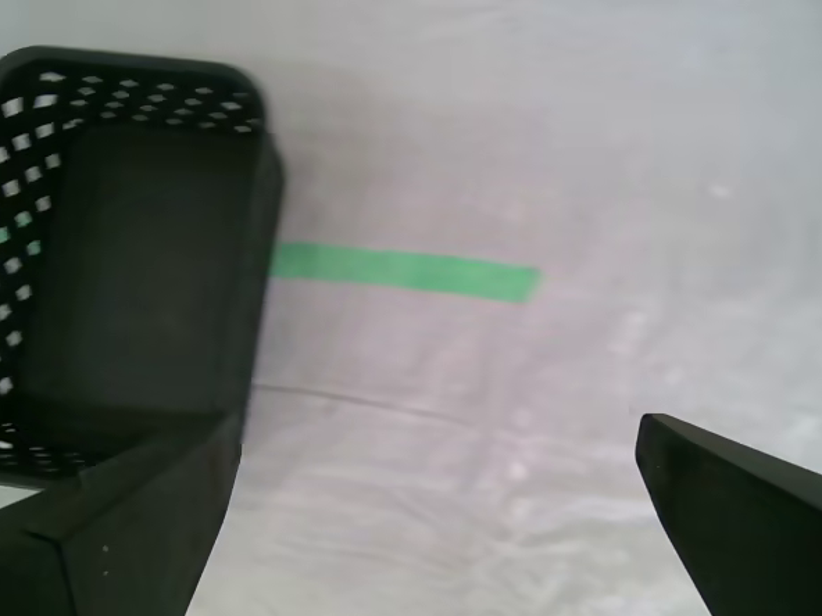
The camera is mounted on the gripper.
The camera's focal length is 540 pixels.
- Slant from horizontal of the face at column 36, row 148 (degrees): 87
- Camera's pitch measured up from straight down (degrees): 9
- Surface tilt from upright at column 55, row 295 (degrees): 89
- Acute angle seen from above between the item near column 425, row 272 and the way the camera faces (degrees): 80
